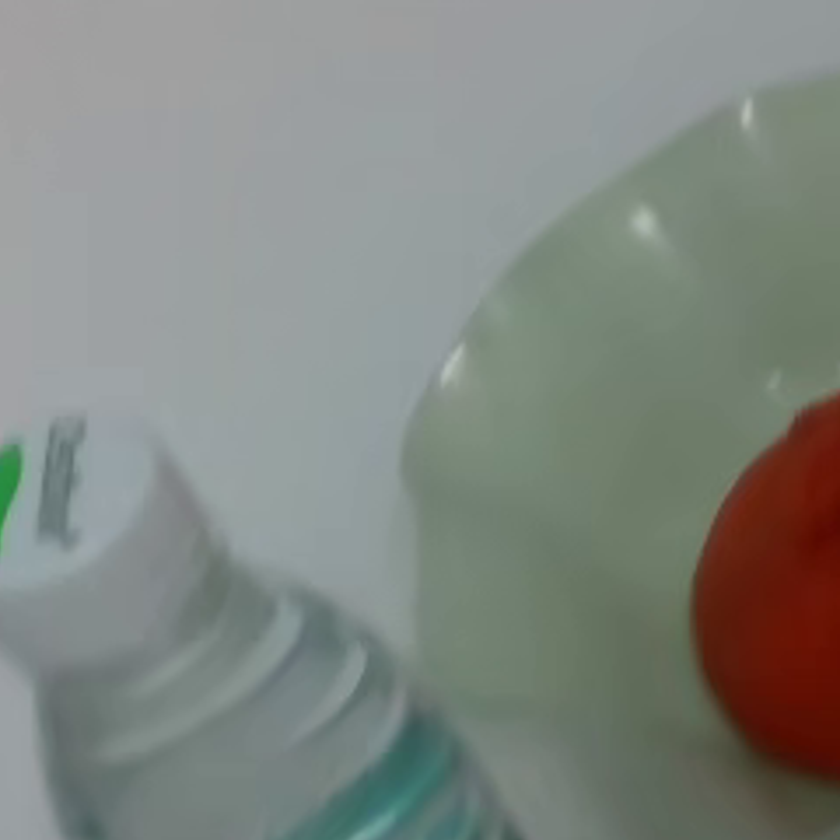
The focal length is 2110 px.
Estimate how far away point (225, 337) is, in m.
0.58
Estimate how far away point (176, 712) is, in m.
0.28
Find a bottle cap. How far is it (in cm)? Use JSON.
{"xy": [75, 547], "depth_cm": 26.1}
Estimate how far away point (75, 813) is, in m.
0.30
